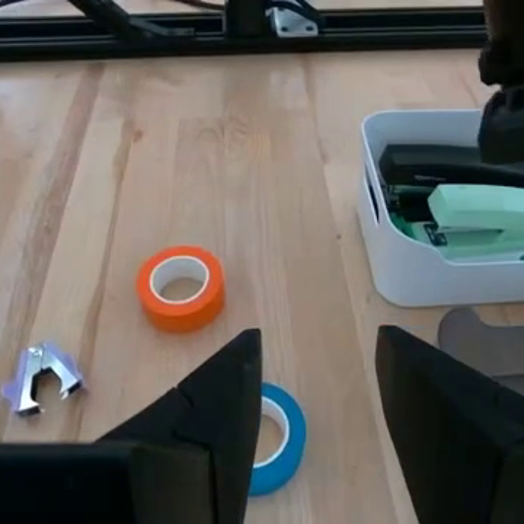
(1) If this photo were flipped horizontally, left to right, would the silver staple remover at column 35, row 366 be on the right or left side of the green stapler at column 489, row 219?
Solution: Right.
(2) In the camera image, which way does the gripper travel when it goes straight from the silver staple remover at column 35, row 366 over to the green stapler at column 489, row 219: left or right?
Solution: Right.
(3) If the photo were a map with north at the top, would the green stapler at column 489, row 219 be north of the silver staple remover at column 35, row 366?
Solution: Yes.
